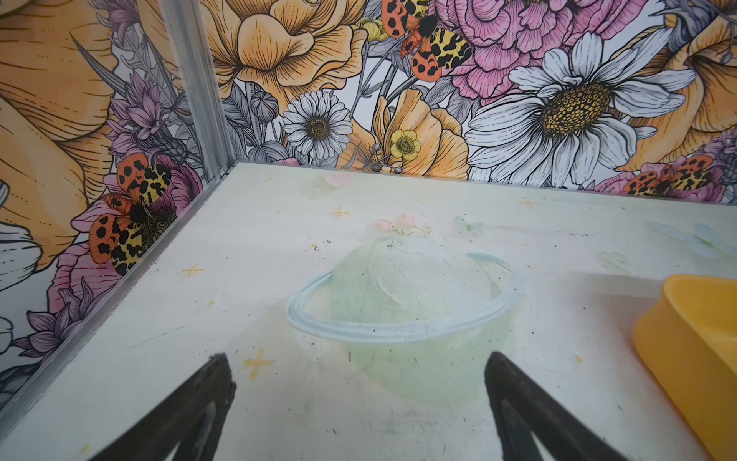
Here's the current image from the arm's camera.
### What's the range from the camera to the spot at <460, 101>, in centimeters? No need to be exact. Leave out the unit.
45

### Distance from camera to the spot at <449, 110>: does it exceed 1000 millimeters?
no

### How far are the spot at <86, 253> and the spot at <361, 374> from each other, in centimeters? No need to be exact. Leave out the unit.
32

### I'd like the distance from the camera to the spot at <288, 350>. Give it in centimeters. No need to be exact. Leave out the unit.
24

